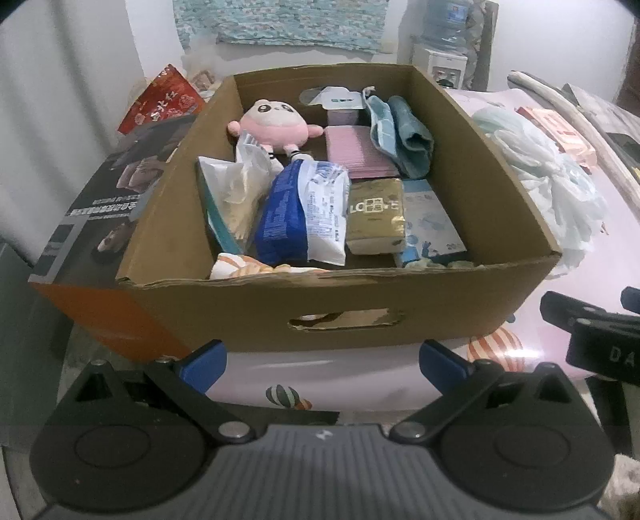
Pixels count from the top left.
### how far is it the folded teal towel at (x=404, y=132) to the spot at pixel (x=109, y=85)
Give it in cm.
145.0

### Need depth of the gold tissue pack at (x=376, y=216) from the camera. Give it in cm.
26.3

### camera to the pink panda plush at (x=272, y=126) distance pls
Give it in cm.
34.6

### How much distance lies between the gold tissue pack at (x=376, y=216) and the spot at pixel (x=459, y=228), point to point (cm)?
9.5

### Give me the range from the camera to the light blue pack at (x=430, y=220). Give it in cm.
28.9

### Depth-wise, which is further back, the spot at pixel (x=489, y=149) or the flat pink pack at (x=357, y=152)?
flat pink pack at (x=357, y=152)

